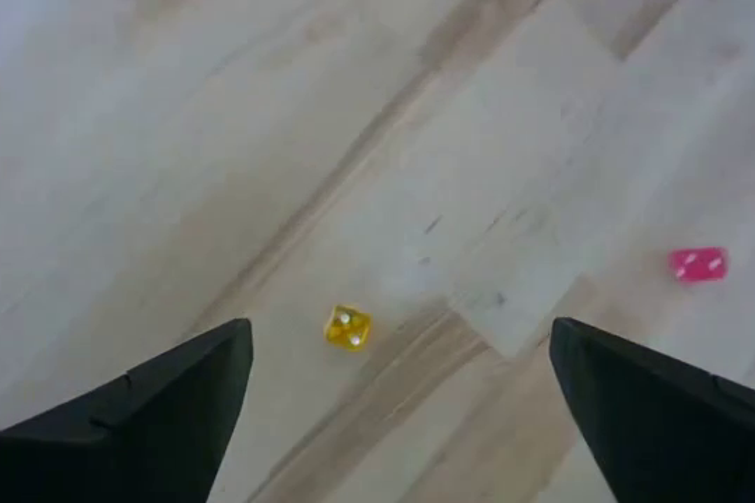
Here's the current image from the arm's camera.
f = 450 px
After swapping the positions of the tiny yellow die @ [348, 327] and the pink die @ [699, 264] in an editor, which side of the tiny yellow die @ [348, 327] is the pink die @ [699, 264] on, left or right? Left.
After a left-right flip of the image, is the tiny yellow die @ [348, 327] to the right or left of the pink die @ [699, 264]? Right.
